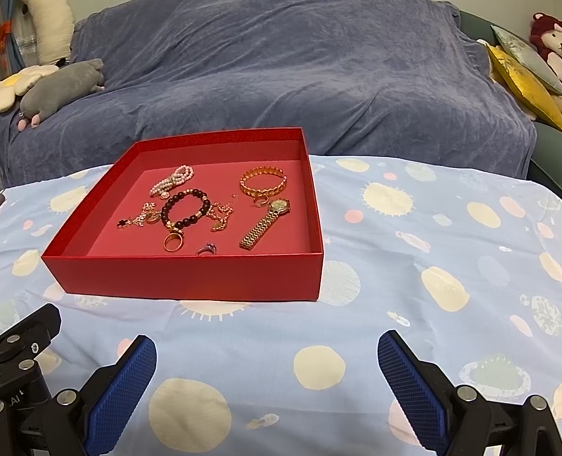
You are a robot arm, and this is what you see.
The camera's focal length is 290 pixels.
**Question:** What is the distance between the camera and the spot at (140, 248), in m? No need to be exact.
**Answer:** 0.27 m

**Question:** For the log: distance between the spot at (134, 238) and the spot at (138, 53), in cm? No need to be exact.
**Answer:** 129 cm

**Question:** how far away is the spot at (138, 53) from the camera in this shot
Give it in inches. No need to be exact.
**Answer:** 43 in

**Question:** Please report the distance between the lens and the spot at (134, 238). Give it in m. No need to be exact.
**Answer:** 0.28 m

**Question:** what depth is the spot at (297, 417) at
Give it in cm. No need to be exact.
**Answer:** 15 cm

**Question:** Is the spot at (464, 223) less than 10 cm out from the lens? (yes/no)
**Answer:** no

